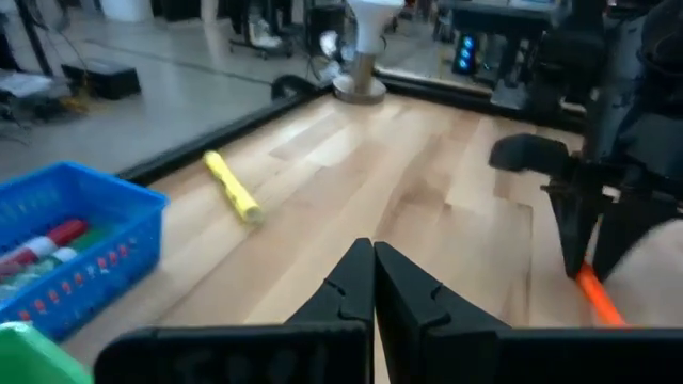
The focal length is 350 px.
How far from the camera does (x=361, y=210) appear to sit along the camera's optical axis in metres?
0.35

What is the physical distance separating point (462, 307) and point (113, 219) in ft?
0.94

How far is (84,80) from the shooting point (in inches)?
104.04

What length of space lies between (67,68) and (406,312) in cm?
357.3

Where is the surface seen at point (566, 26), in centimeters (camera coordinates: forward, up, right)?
(49.8, 24.6, 32.3)

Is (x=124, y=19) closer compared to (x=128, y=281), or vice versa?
(x=128, y=281)

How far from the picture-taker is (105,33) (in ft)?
13.86

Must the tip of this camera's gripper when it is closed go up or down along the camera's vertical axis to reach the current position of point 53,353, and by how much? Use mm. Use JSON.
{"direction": "down", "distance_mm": 48}

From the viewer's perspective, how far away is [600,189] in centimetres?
26.3

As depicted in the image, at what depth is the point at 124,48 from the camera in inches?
151.28

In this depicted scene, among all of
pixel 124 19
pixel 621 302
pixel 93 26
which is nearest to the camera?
pixel 621 302

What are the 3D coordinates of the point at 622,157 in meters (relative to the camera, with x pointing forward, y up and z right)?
(0.251, 0.028, 0.204)

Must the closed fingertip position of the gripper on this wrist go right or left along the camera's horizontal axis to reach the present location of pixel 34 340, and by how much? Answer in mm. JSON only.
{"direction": "left", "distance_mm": 144}

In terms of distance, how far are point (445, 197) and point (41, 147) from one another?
8.084 ft

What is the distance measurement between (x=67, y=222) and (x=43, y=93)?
116.36 inches

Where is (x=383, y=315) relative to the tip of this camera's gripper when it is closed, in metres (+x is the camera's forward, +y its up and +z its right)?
(-0.022, -0.011, 0.000)

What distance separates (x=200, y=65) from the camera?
3589 mm

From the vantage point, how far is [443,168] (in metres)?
0.43

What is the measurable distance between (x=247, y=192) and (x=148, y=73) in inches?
140.77

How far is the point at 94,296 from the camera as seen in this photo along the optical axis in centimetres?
21.5

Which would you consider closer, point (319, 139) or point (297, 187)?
point (297, 187)

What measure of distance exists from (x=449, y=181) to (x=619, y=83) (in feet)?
0.60

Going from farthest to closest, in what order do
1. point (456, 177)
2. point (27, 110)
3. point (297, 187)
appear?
point (27, 110)
point (456, 177)
point (297, 187)

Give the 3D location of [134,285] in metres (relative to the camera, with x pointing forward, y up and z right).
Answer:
(0.248, -0.065, -0.152)

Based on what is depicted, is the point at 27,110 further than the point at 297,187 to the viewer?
Yes

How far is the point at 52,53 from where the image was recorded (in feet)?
10.16

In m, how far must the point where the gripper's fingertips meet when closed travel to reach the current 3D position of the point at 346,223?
0.22
